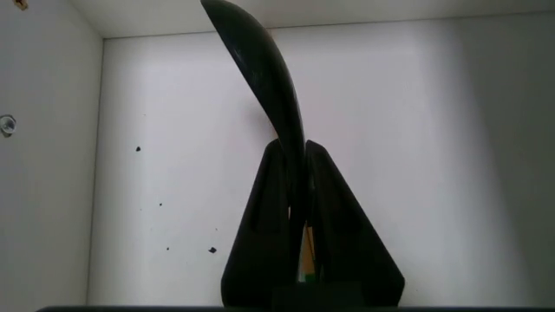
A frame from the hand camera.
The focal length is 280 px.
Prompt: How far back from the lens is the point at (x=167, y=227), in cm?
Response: 16.7 cm

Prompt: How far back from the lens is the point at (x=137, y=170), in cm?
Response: 17.7 cm

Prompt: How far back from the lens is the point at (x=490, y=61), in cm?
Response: 17.3 cm

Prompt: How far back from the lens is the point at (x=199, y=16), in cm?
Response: 17.6 cm

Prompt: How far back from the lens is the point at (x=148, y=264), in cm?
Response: 16.4 cm

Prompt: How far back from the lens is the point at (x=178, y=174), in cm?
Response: 17.3 cm

